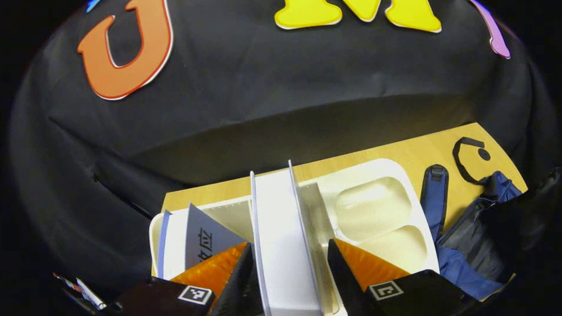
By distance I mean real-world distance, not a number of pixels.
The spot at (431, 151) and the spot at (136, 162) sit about 819 millimetres from each other.
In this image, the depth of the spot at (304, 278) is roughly 97 millimetres.
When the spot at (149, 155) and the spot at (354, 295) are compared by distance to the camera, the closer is the spot at (354, 295).
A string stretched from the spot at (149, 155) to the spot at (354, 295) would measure 505 millimetres.
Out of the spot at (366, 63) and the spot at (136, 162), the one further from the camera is the spot at (136, 162).
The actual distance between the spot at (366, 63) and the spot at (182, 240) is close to 385 millimetres.
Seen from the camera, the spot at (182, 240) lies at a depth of 117 millimetres.
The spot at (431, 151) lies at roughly 384 millimetres from the camera.
